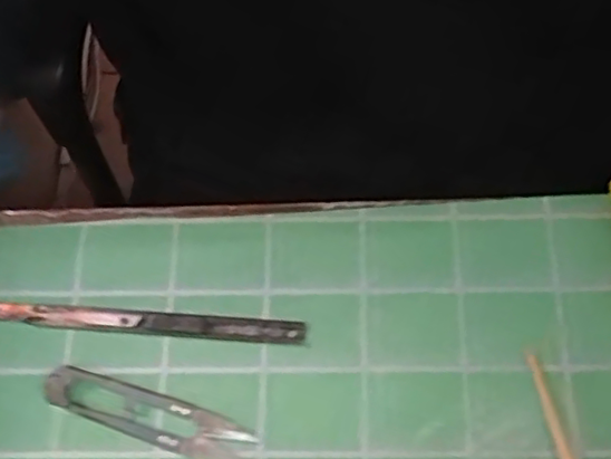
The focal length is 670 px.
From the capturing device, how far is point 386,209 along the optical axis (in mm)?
348

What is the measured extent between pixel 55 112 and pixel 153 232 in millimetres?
163

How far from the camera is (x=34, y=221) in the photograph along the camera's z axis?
1.170 ft

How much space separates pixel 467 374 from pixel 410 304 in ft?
0.141

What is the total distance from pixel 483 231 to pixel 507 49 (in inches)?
5.04

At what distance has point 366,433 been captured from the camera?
12.17 inches

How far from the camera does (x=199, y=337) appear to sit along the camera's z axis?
33.0cm

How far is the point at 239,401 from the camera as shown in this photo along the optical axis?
0.318 m

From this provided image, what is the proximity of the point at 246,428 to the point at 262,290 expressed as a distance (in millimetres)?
66

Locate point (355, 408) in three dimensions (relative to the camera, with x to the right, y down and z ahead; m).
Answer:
(0.023, 0.084, 0.314)

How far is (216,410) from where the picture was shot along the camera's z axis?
0.316 m

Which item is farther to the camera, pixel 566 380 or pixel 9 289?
pixel 9 289

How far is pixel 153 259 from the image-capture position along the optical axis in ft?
1.134

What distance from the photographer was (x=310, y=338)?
1.074ft

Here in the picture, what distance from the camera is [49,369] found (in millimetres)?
331

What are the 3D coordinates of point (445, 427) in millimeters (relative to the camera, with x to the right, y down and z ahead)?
(64, 91, 306)

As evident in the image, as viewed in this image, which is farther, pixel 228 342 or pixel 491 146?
pixel 491 146

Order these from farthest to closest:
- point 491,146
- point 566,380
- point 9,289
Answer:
point 491,146 → point 9,289 → point 566,380

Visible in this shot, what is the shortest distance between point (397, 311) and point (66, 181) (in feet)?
2.766

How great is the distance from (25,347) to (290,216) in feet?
0.479

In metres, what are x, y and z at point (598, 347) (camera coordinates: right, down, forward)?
(0.140, 0.057, 0.316)

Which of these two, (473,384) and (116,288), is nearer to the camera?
(473,384)

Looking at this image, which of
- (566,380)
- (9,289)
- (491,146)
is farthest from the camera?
(491,146)
